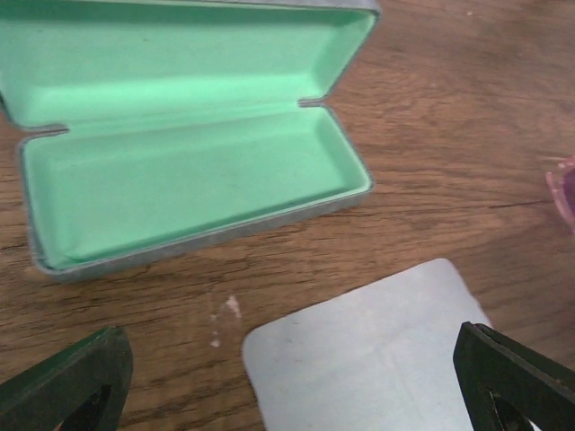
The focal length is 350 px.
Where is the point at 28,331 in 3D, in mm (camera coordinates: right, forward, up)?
(-99, 131, -43)

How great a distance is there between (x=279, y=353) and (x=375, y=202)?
10.7 cm

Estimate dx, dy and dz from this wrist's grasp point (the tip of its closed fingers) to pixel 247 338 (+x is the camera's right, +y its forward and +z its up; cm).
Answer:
(-2.0, 6.0, -1.8)

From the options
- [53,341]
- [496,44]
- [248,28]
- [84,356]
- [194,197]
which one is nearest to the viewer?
[84,356]

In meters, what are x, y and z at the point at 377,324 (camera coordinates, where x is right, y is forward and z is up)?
(0.044, 0.176, -0.053)

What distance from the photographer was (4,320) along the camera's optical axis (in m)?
0.13

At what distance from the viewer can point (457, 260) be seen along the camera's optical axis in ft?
0.70

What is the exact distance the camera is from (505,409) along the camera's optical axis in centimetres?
7.8

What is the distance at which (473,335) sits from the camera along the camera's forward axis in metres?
0.09

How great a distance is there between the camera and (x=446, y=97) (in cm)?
29.2

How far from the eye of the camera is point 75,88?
0.15 m

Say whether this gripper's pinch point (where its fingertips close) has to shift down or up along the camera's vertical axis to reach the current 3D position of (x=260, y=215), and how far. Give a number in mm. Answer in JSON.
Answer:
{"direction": "up", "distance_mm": 36}

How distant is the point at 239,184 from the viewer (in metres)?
0.19

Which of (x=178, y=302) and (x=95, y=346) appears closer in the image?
(x=95, y=346)

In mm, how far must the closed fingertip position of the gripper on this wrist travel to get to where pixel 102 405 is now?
48

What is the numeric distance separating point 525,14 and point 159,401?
551 mm

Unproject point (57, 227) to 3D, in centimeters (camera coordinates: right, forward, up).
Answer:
(-9.8, 14.6, -0.4)

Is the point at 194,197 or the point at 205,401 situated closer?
the point at 205,401

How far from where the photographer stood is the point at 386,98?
10.47 inches

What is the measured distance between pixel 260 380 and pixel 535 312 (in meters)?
0.17

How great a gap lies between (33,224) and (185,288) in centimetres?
6.4

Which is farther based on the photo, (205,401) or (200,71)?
(200,71)

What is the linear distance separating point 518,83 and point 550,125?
0.172ft

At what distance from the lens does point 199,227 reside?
17.0 centimetres

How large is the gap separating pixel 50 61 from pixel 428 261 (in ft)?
0.67

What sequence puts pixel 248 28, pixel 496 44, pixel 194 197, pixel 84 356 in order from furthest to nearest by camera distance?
pixel 496 44 > pixel 194 197 > pixel 248 28 > pixel 84 356

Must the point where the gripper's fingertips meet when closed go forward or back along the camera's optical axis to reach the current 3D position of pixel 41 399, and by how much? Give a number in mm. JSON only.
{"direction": "back", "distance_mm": 32}
